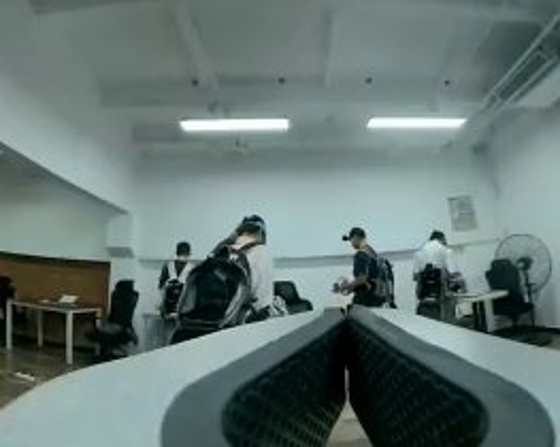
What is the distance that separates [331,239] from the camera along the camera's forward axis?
4691mm

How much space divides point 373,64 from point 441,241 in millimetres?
2183

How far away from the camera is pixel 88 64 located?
3.34 metres

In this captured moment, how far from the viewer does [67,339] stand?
4.05 meters

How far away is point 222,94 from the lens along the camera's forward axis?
147.36 inches

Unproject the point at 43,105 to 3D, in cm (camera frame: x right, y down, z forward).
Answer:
(-241.4, -104.8, 280.4)

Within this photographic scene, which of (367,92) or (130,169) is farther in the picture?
(130,169)

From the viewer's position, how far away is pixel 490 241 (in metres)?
4.46

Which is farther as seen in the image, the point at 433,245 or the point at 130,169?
the point at 130,169

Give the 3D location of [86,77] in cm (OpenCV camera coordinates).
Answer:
(-239.5, -162.2, 340.9)

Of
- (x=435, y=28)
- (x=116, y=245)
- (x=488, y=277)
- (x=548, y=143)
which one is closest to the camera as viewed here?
(x=435, y=28)

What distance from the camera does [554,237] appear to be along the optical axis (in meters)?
3.31

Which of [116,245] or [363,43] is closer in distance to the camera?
[363,43]

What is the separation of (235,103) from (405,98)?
2.13 m

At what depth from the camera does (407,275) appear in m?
4.57

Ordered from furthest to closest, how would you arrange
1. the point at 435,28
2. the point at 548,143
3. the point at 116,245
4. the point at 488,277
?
the point at 116,245
the point at 488,277
the point at 548,143
the point at 435,28

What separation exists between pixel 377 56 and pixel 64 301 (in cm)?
547.2

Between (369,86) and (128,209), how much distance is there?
3849 mm

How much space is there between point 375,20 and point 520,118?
280.3cm

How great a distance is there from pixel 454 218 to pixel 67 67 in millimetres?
5539

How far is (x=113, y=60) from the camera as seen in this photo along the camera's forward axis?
10.749 feet

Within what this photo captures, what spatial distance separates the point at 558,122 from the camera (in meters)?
2.95

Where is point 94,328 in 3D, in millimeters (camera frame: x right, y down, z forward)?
(-2583, 1536, 4389)
